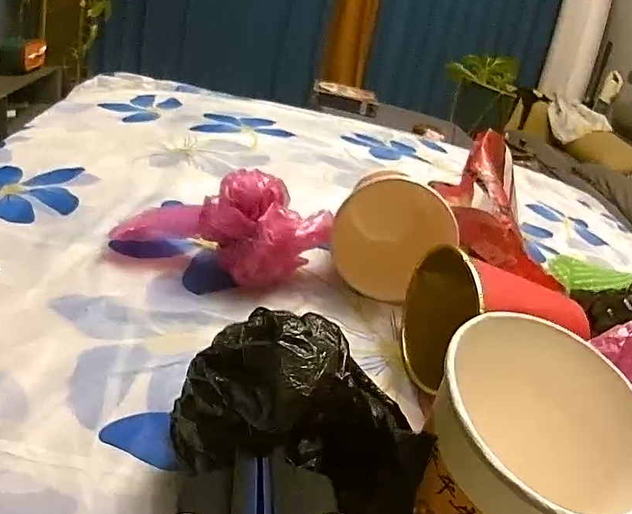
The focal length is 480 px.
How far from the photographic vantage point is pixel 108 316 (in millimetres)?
205

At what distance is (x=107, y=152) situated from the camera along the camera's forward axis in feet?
1.212

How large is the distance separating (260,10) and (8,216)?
300.9 cm

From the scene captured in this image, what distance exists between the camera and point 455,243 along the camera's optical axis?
0.251m

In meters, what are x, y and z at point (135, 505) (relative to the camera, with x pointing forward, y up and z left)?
(0.132, -0.081, 0.058)

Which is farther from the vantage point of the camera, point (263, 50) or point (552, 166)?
point (263, 50)

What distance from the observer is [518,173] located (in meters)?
0.621

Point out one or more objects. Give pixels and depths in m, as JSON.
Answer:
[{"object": "tilted white-lined paper cup", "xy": [550, 422], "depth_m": 0.133}, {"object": "pink plastic bag", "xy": [247, 228], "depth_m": 0.230}, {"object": "crumpled black plastic bag", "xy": [286, 395], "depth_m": 0.116}]

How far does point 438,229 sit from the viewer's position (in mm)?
249

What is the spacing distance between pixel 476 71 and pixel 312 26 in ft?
6.060

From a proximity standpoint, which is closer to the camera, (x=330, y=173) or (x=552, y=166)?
(x=330, y=173)

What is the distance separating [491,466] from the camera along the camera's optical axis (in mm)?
88

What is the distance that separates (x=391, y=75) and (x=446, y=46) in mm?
463

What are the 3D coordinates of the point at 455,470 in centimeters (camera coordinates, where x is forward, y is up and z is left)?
(9.9, -4.8, -3.4)

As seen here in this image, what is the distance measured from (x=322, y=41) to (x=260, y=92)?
55.4 cm

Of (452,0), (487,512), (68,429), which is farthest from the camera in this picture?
(452,0)

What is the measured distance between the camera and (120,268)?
0.783ft

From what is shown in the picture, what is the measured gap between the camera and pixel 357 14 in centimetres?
286.6
